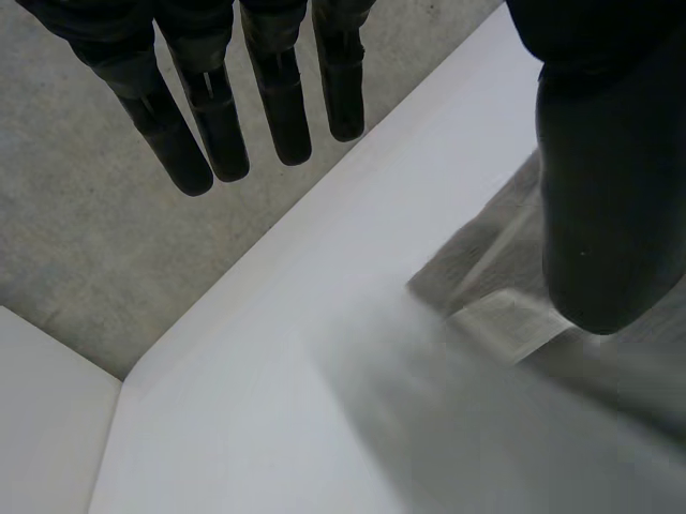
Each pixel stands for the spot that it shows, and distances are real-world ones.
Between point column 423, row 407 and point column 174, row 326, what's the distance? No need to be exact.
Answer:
54 cm
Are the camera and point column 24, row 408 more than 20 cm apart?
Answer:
yep
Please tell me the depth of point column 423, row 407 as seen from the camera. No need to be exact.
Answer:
22 cm
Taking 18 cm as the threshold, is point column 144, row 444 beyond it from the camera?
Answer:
yep
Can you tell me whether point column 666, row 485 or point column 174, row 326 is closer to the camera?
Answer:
point column 666, row 485
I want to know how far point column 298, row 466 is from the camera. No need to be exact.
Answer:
25 cm
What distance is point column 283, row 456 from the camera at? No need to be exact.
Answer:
27 cm
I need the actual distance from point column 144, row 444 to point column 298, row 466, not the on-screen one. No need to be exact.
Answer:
26 cm
